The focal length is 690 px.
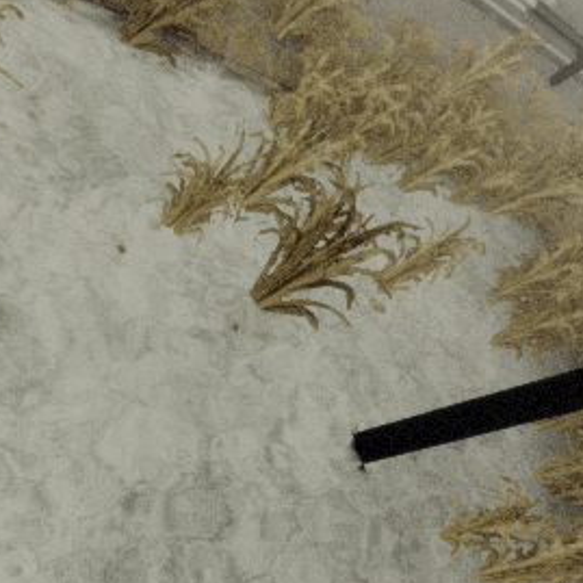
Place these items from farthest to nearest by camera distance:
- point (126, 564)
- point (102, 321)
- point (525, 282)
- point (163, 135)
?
1. point (525, 282)
2. point (163, 135)
3. point (102, 321)
4. point (126, 564)

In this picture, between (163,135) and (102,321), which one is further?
(163,135)

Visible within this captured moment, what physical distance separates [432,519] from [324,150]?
11.8ft

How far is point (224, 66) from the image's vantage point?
280 inches

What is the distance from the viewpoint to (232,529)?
209 inches

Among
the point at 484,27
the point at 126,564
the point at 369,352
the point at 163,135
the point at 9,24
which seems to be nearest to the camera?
the point at 126,564

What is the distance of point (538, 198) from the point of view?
8808 millimetres

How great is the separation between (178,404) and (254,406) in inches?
27.4

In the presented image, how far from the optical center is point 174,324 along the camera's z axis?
5.73m

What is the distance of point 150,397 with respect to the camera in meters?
5.34

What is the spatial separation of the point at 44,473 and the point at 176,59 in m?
4.07

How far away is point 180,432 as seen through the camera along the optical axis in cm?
538

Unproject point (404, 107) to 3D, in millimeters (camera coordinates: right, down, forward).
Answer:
(1134, -1829, 6699)

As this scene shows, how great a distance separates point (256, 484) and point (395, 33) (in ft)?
21.3

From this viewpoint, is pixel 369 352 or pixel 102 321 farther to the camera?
pixel 369 352

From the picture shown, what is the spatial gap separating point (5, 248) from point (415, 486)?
13.6 feet

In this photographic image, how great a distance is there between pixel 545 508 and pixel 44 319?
223 inches

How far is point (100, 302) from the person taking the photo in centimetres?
541

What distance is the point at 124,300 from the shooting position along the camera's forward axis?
18.2ft

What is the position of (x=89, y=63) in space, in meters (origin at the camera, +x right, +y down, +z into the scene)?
(-1.77, -2.04, 6.27)

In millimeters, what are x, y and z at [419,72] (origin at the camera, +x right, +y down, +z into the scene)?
(1256, -2124, 6531)

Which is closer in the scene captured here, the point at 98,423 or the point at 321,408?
the point at 98,423

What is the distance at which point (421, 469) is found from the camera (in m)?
6.72
